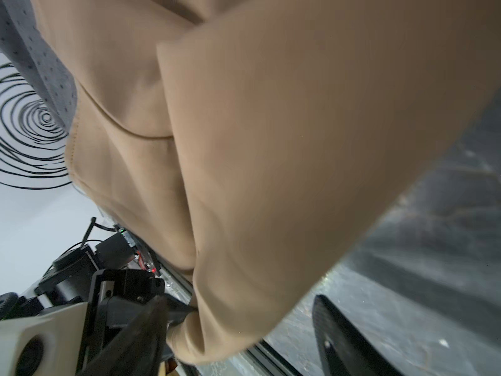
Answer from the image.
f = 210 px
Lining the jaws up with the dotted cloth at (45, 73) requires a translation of 22.8cm left and 8.9cm up.
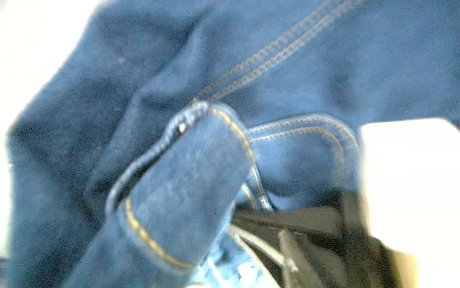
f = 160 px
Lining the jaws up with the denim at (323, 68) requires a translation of 4.9cm right and 8.3cm up.
